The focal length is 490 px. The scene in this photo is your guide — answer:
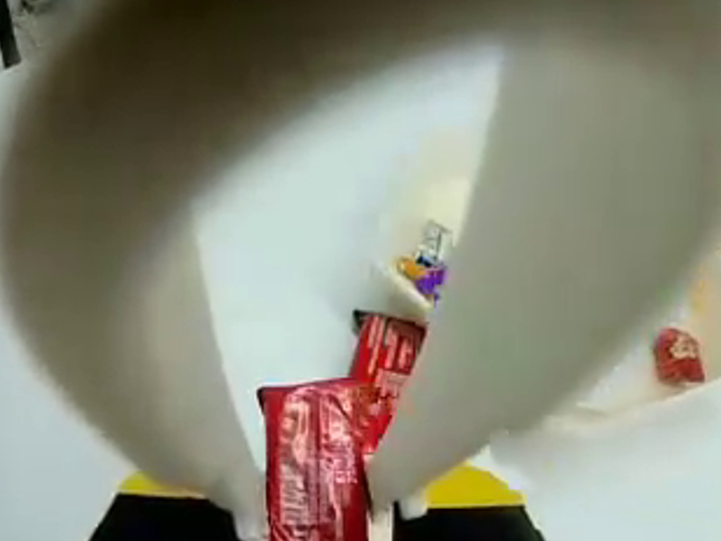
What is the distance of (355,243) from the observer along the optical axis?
10.51 inches

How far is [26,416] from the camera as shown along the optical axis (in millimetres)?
170

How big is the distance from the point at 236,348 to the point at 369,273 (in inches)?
3.09

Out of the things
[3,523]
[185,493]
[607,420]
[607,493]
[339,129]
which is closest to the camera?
[185,493]

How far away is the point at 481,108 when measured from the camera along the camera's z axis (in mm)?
401

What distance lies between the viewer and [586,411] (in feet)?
0.658

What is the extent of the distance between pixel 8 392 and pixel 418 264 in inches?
7.90

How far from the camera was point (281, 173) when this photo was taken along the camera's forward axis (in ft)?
1.005

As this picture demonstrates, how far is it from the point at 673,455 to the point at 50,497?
26.6 cm

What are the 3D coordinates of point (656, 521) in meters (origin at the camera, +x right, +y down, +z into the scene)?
(0.128, 0.108, 0.163)

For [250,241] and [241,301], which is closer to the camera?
[241,301]

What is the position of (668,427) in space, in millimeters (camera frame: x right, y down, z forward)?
(149, 77, 195)

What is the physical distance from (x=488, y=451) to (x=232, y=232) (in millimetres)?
173

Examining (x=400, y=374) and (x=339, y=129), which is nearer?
(x=400, y=374)

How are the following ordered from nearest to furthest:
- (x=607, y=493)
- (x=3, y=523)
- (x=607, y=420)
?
(x=3, y=523)
(x=607, y=493)
(x=607, y=420)

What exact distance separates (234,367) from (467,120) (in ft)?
0.921

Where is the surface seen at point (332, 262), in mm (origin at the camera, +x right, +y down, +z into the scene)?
(-14, -4, 255)

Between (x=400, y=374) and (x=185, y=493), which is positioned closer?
(x=185, y=493)

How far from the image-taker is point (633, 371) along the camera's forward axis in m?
0.211

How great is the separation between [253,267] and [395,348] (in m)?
0.089

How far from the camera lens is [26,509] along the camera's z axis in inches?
5.60

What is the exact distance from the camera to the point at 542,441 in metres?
0.191

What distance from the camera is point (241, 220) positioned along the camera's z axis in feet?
0.892
